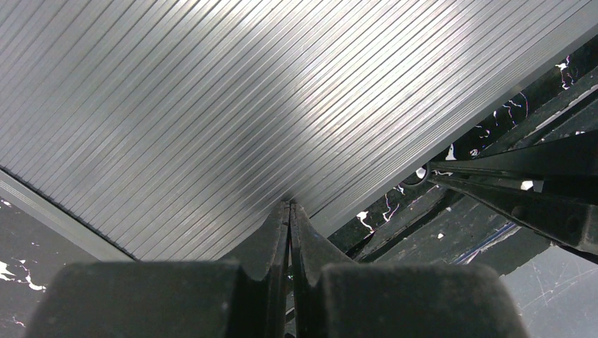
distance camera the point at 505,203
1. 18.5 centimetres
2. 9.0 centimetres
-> 1
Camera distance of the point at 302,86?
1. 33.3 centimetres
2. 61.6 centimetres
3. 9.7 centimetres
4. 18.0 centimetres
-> 4
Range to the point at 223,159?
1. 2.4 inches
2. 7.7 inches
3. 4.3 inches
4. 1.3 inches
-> 2
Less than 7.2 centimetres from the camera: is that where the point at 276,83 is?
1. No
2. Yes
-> 1
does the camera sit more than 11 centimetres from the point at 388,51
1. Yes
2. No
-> 1
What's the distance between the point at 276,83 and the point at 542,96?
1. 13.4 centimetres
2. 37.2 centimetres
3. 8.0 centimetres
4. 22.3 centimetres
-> 4
